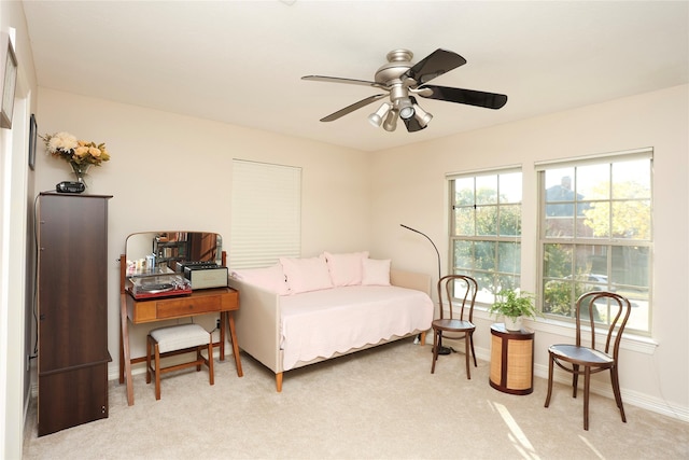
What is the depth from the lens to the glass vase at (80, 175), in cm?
289.8
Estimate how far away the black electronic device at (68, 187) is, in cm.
263.9
